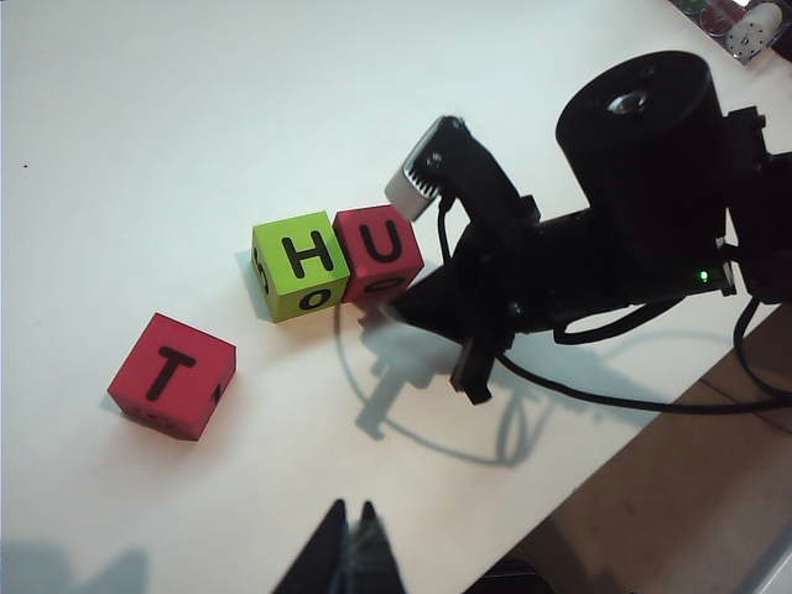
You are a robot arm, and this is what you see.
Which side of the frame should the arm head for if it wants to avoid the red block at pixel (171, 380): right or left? right
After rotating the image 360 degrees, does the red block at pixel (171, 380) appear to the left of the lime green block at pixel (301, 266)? yes
